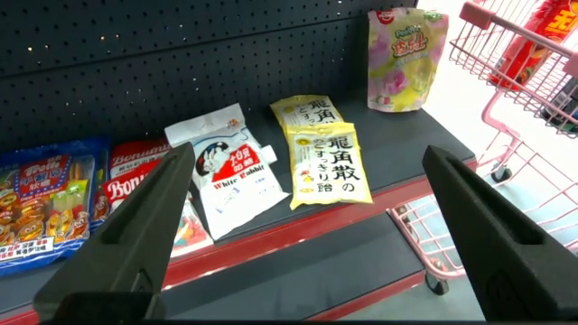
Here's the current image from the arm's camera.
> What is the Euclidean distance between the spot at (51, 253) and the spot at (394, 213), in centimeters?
around 81.8 cm
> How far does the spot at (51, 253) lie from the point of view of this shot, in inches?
around 15.6 in
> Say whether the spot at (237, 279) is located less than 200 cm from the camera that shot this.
yes
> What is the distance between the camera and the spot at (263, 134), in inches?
around 23.3 in
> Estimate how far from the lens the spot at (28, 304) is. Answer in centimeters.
around 37.7 cm
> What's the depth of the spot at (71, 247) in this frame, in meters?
around 0.401 m
